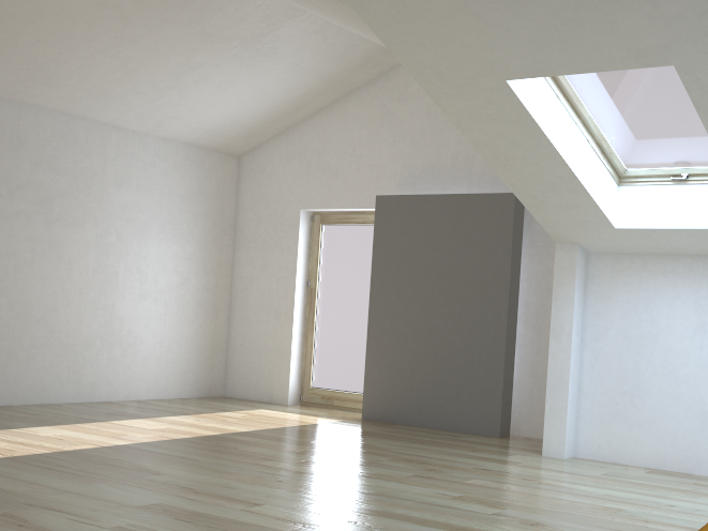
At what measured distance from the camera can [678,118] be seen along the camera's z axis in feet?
20.0

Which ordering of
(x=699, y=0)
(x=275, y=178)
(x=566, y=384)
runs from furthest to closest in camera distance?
(x=275, y=178)
(x=566, y=384)
(x=699, y=0)

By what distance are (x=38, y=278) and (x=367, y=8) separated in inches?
204

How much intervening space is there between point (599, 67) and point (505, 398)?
4.03 m

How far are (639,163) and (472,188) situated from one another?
8.77 feet

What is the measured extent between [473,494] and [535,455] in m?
1.95

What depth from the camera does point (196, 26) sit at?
28.2ft

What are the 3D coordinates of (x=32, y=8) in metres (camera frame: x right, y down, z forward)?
(-2.46, -1.98, 7.94)

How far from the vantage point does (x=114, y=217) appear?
1003 centimetres

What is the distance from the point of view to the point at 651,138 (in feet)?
21.0

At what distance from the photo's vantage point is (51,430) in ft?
24.9

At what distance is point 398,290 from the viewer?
934 centimetres

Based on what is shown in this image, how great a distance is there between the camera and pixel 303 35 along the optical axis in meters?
9.08

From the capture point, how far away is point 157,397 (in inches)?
412

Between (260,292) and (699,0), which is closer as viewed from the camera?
(699,0)

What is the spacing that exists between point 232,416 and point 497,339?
261 centimetres

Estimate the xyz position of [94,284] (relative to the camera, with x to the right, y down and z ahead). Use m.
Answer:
(-2.54, 0.20, 9.87)

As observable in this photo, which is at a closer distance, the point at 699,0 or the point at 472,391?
the point at 699,0

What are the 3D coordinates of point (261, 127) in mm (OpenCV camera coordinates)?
(-983, -1493, 10735)

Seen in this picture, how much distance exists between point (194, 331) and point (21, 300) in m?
2.06

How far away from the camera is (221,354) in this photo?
36.6 feet

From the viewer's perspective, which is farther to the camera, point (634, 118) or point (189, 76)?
point (189, 76)

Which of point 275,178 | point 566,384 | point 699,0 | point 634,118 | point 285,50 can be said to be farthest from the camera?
point 275,178
